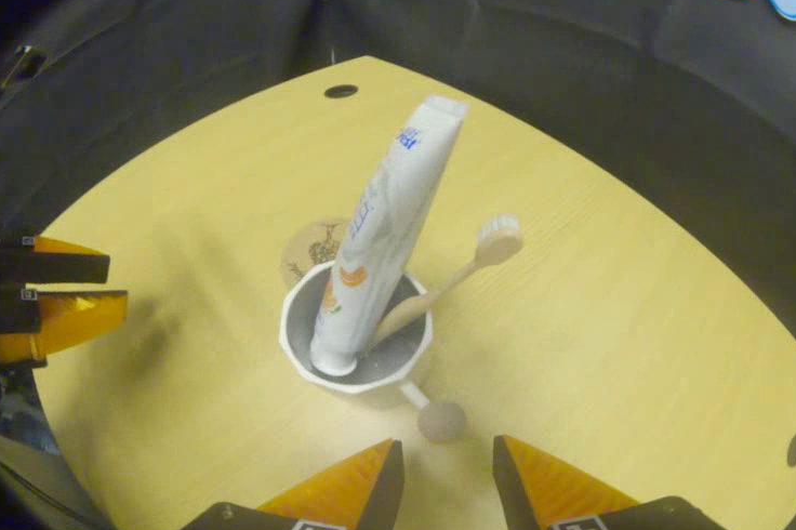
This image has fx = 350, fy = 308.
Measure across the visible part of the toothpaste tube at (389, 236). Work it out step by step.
True span ≈ 3.1 cm
Opposite edges: (349, 220), (414, 246)
Span in pixels = √((414 - 349)² + (246 - 220)²) = 70 px
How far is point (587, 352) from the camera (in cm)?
27.0
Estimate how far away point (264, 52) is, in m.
0.667
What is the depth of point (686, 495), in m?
0.194
